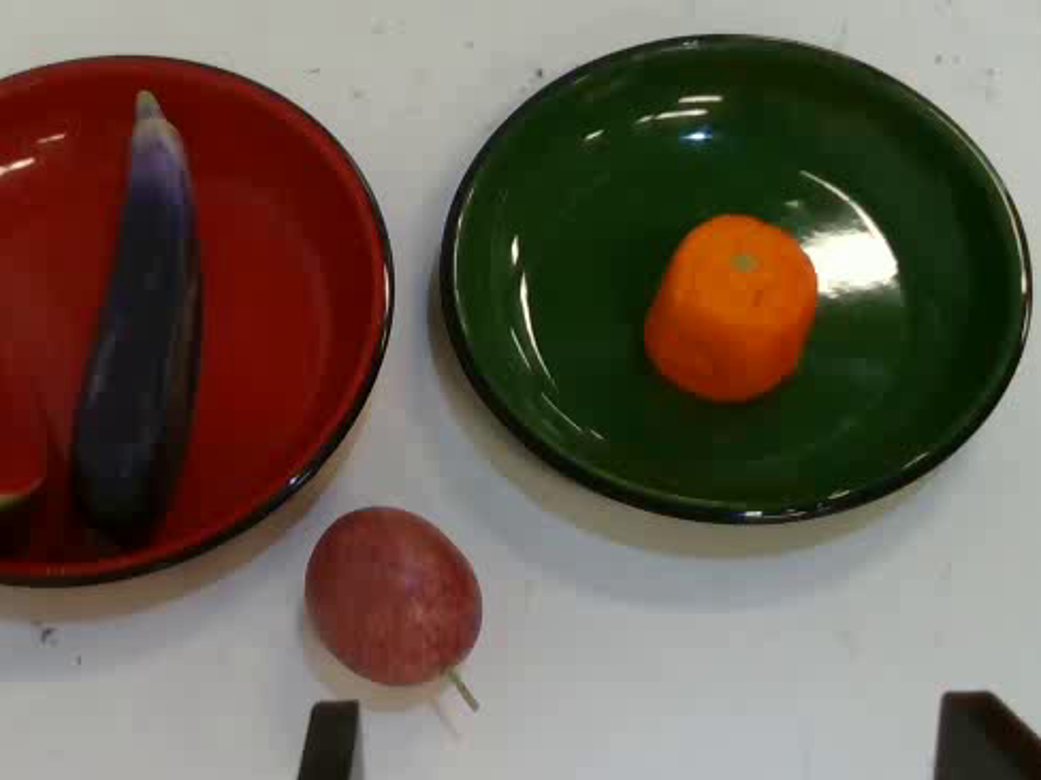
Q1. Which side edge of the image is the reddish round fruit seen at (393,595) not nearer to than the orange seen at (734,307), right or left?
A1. right

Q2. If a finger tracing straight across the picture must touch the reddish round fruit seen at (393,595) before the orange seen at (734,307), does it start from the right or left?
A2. left

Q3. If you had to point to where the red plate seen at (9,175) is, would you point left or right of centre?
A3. left

